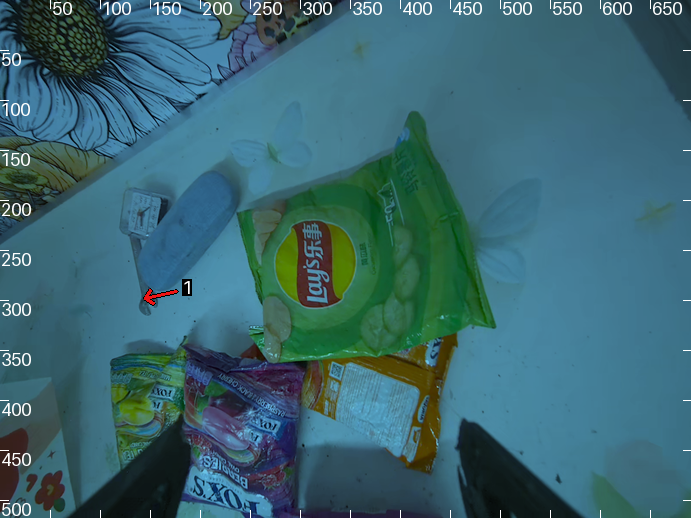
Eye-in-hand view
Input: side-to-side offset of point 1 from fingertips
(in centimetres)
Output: It's 23.2 centimetres to the left.
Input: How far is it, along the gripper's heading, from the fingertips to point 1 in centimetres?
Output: About 27.5 centimetres along the axis.
